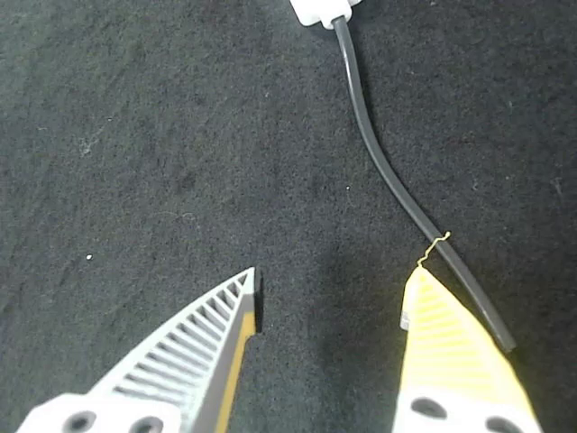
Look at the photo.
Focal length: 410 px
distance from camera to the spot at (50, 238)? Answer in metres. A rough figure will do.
I'd estimate 0.19 m.
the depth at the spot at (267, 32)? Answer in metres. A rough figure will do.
The camera is 0.18 m from the spot at (267, 32).
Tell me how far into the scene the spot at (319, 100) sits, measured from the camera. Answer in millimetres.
168 mm or so.
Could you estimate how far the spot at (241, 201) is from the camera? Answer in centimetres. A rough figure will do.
Depth: 17 cm.
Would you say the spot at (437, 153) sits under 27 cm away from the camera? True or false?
true
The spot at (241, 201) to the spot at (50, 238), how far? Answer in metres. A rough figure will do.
Best guess: 0.10 m.
